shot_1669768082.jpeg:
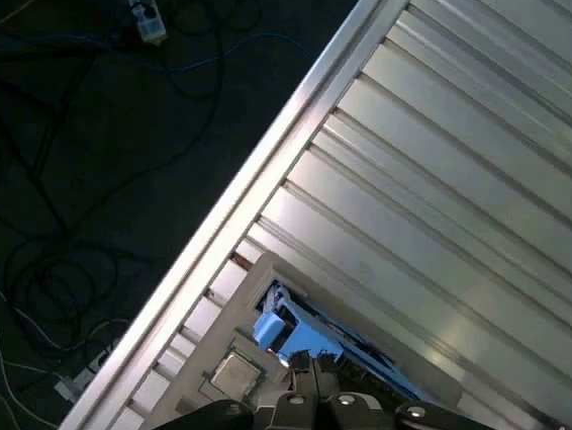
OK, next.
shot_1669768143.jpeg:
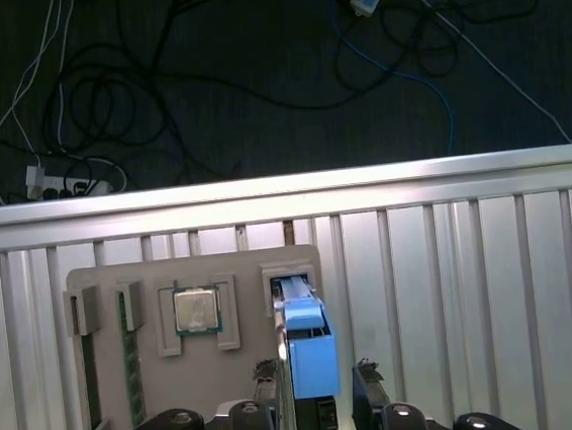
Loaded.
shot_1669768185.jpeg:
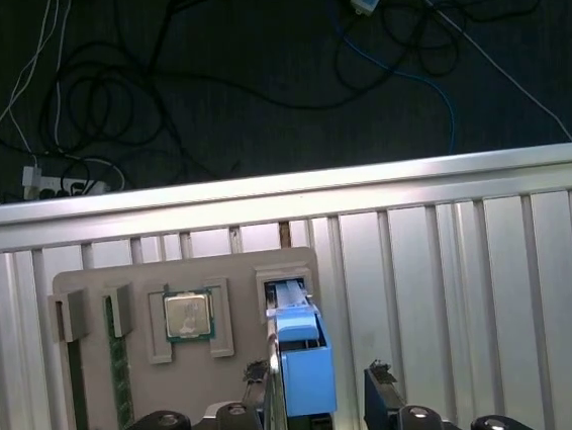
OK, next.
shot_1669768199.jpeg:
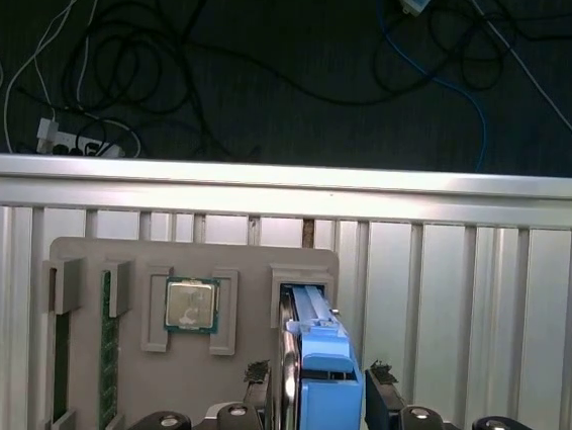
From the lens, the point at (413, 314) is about twenty-nine centimetres away.
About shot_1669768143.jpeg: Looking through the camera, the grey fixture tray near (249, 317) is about thirty-two centimetres away.
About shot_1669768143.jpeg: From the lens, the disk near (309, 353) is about seventeen centimetres away.
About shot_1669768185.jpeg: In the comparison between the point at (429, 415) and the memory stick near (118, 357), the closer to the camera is the point at (429, 415).
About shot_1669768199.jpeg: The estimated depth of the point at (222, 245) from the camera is twenty-eight centimetres.
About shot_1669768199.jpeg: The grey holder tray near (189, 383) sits twenty-eight centimetres from the camera.
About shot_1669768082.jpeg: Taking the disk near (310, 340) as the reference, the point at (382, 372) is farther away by four centimetres.
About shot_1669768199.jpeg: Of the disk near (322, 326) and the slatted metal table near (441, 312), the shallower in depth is the disk.
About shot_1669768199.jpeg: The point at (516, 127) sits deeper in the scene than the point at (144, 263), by eighty-six centimetres.
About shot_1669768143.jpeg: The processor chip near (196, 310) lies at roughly thirty-one centimetres from the camera.
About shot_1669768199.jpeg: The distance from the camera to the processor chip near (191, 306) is twenty-seven centimetres.
